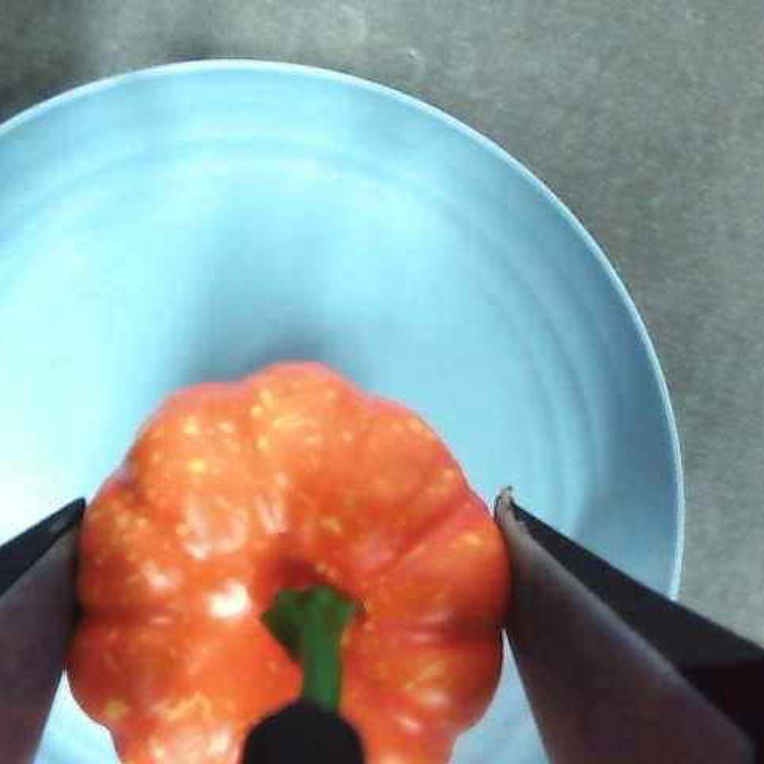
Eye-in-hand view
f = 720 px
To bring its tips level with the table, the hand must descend 53 mm.
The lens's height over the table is 188 mm.
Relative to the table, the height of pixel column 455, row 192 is 18 mm.
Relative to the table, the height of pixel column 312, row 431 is 79 mm.
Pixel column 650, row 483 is 21 mm above the table.
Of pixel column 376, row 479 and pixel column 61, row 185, pixel column 61, row 185 is lower.
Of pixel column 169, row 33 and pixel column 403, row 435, pixel column 403, row 435 is higher.
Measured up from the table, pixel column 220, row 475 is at 80 mm.
